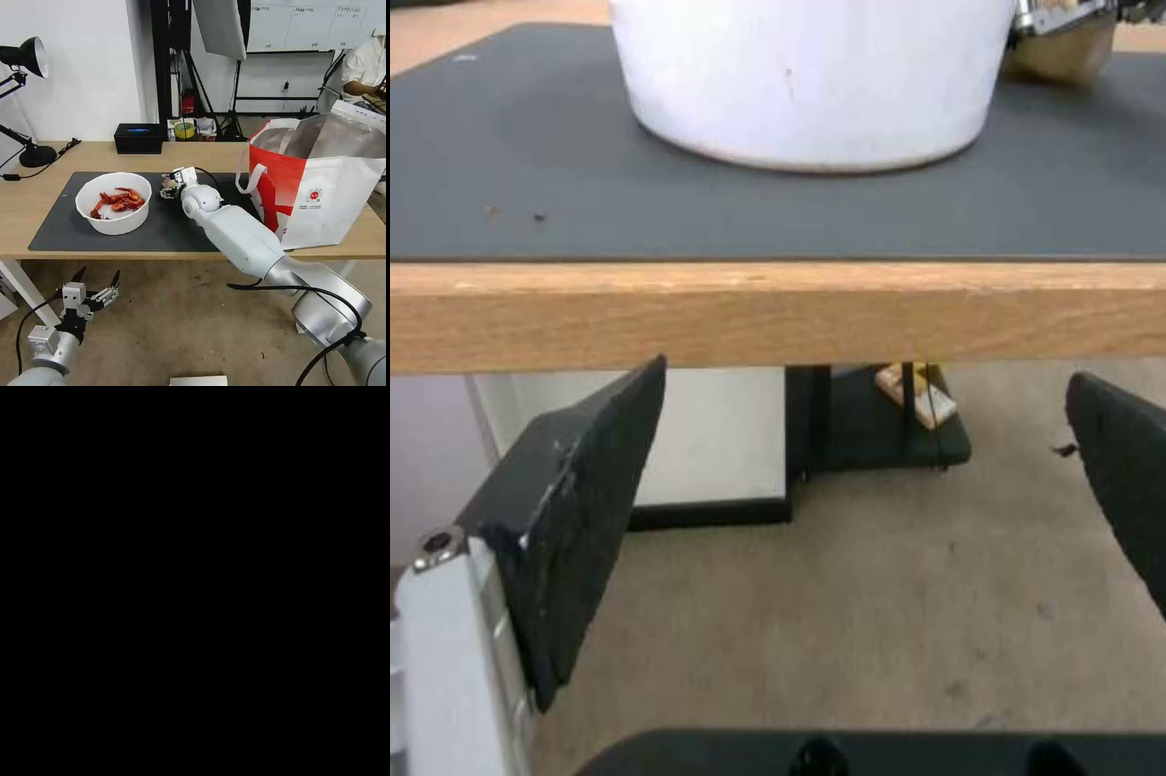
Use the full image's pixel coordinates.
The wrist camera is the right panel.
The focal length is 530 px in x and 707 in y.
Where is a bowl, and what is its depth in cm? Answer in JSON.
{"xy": [808, 77], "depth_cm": 20.4}
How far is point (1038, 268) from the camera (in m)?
0.191
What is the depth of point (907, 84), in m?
0.216
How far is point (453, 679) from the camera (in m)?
0.065
